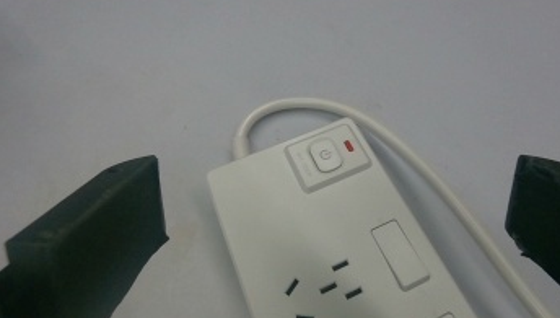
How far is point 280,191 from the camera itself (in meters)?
0.177

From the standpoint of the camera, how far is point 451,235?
0.184 m

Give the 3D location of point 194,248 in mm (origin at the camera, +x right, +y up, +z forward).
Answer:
(-45, -47, 191)

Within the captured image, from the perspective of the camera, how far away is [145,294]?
182 mm

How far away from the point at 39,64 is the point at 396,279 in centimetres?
27.9

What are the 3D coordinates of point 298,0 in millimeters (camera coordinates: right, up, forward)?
(15, 128, 280)

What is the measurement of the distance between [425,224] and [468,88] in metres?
0.103

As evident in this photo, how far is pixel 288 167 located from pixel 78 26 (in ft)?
0.715

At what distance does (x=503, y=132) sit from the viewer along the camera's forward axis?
210mm

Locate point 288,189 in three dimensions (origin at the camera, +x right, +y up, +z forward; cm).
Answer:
(0.5, -1.5, 17.7)

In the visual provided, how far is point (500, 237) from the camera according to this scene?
0.181 meters

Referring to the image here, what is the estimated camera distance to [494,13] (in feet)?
0.849

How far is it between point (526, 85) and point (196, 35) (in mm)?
237

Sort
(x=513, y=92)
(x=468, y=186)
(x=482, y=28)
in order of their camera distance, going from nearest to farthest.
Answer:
(x=468, y=186) < (x=513, y=92) < (x=482, y=28)

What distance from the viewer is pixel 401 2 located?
0.272 meters

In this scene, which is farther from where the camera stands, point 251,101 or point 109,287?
point 251,101

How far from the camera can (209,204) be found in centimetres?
20.2

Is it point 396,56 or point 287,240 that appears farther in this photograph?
point 396,56

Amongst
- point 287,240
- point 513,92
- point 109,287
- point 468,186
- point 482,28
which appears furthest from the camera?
point 482,28

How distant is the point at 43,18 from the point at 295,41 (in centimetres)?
20.5

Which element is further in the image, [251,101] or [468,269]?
[251,101]

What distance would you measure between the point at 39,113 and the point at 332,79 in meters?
0.197

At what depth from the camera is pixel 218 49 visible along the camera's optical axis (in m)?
0.259
